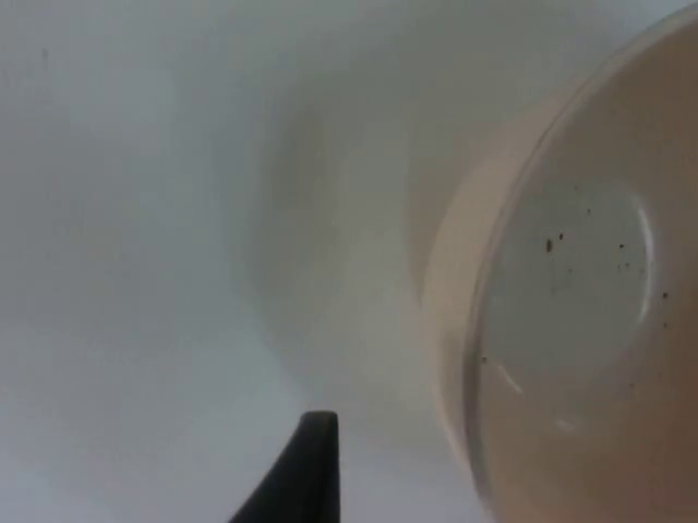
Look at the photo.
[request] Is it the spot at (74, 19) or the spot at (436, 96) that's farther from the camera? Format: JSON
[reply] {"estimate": "spot at (436, 96)"}
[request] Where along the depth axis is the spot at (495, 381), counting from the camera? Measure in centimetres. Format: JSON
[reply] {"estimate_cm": 21.1}
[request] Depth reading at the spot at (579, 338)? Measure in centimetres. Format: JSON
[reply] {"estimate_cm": 22.0}
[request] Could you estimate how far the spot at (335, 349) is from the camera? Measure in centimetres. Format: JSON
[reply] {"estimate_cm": 19.9}
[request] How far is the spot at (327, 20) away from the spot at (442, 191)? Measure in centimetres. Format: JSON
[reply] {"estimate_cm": 5.9}
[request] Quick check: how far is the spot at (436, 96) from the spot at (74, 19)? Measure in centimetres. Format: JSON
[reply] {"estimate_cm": 9.8}
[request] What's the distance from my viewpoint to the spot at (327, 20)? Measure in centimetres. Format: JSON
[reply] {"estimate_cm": 18.3}
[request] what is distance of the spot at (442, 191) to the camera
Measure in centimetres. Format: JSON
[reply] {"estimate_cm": 20.2}
